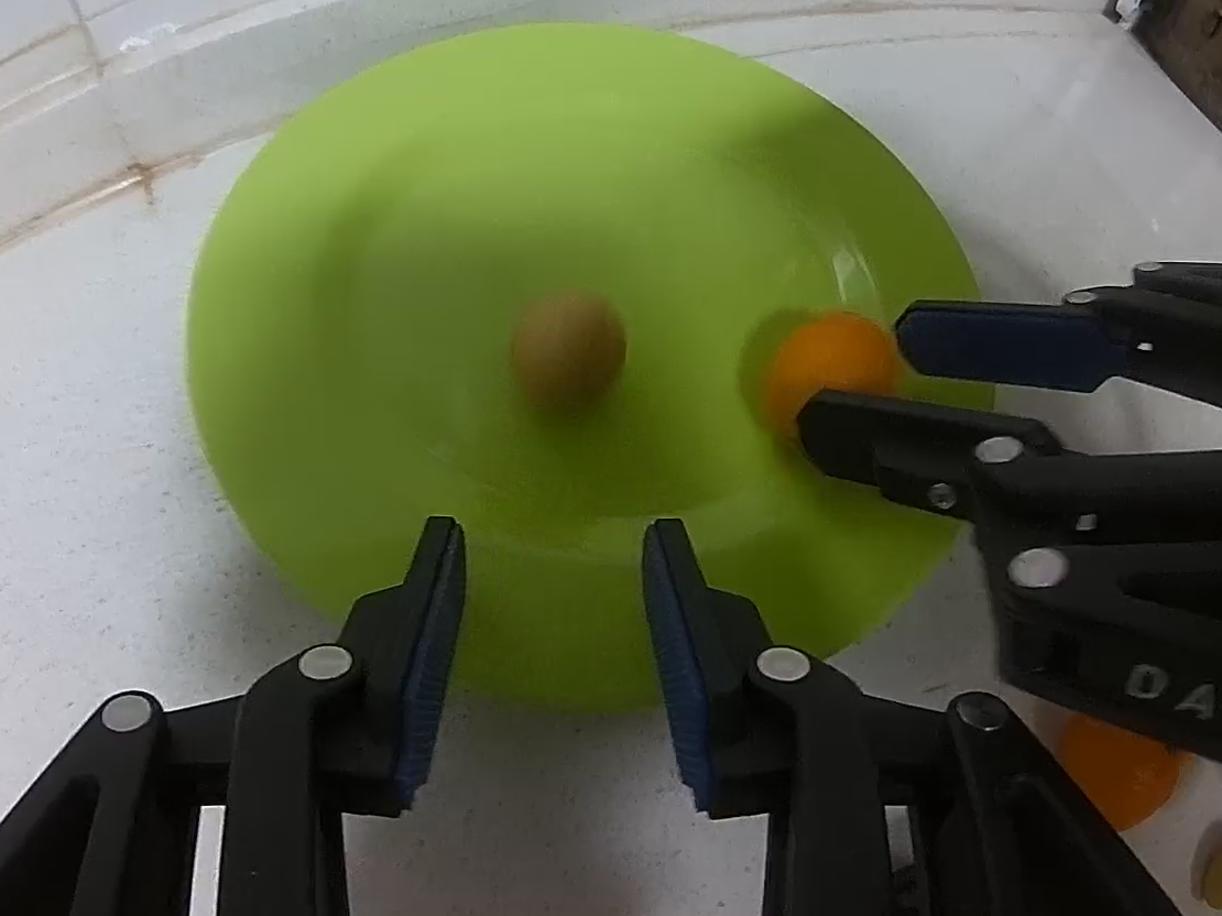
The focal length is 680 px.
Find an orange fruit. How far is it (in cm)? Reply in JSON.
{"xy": [833, 351], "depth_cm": 14.2}
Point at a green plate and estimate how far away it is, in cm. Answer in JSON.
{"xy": [479, 173], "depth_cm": 20.1}
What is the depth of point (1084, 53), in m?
0.331
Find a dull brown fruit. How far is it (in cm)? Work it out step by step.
Pixel: (570, 347)
Opposite edges: (568, 291), (568, 412)
Size in pixels = 412 - 291 = 121 px
Physical size: about 2.7 cm
Depth = focal length * physical size / size in pixels = 680 * 2.7 / 121 = 15.2 cm
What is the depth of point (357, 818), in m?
0.115
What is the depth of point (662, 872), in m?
0.112
